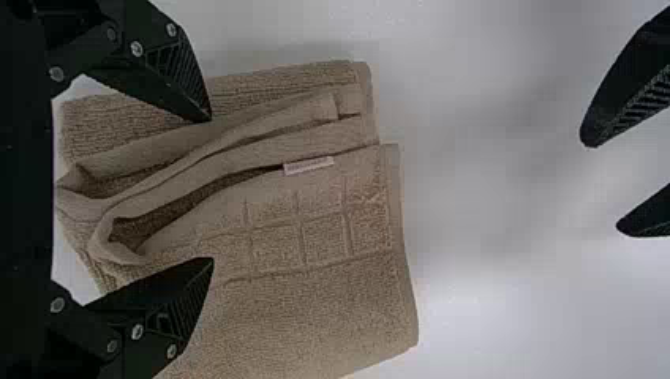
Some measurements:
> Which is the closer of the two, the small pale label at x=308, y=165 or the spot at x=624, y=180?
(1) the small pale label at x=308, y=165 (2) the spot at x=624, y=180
(1) the small pale label at x=308, y=165
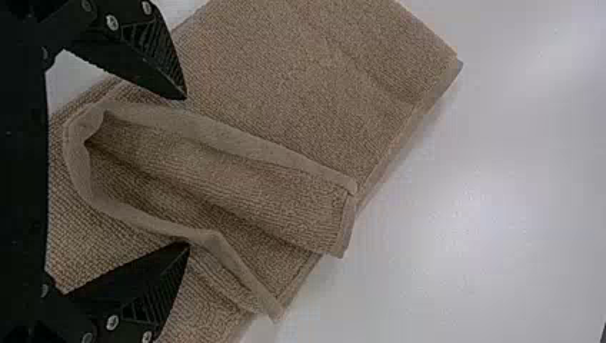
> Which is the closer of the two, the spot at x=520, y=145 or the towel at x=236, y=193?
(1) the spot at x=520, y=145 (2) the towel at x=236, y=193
(2) the towel at x=236, y=193
